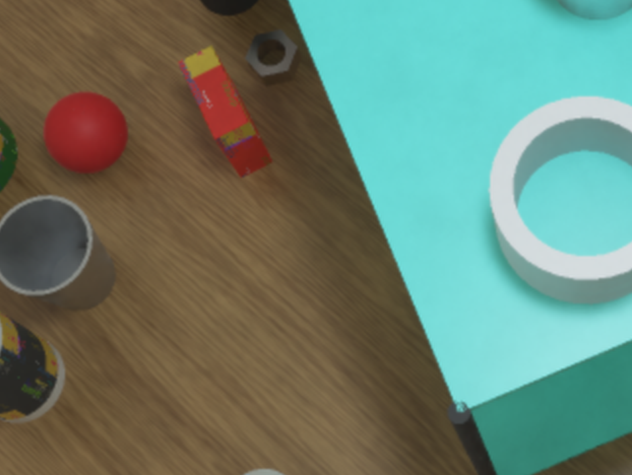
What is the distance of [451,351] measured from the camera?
72.3cm

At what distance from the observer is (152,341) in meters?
1.095

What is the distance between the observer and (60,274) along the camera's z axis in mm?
1123

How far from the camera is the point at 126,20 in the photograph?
1189mm

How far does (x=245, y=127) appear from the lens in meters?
1.047

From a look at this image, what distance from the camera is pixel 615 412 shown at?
3.285 ft

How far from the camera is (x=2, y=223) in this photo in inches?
41.33

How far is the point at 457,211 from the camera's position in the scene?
0.747 m

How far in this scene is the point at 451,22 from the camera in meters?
0.783
